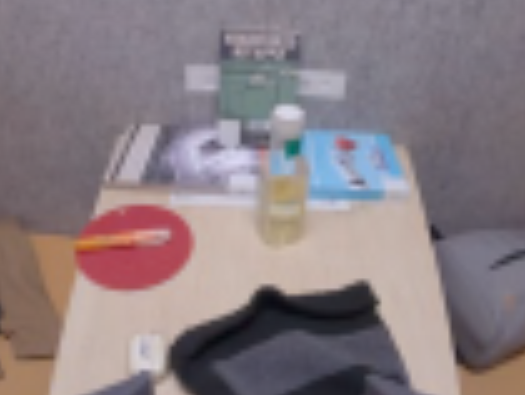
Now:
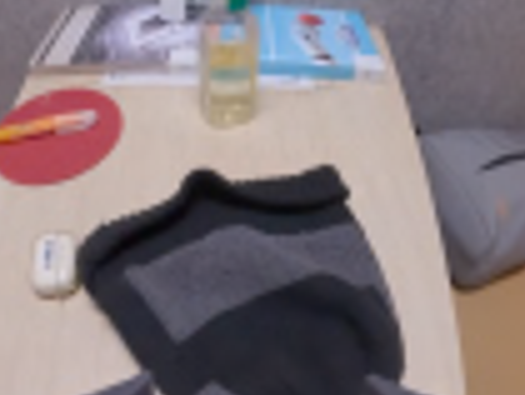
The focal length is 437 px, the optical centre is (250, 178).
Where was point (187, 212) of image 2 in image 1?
[256, 319]
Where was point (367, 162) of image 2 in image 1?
[392, 272]
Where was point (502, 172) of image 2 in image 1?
[509, 268]
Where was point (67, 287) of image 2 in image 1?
[159, 374]
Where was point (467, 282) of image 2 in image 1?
[478, 364]
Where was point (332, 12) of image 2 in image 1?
[364, 136]
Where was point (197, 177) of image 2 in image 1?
[264, 292]
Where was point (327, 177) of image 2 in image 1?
[362, 291]
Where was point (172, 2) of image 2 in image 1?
[228, 129]
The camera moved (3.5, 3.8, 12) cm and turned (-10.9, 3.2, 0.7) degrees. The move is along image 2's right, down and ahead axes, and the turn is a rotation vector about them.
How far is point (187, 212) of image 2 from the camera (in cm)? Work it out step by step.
Same point in image 1: (256, 319)
Lens distortion: too large to triangulate
Depth ≈ 39.0 cm
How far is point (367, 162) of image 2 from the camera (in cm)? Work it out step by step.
Same point in image 1: (392, 272)
Lens distortion: too large to triangulate
Depth ≈ 48.4 cm
